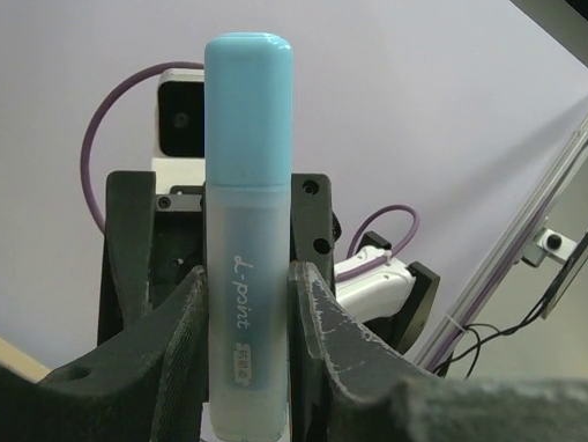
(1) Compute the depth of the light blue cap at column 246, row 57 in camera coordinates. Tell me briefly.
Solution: The camera is 12.6 centimetres from the light blue cap at column 246, row 57.
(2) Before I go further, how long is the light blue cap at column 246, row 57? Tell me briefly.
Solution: 4.0 centimetres end to end.
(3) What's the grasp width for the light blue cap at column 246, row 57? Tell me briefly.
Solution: Best guess: 2.3 centimetres.
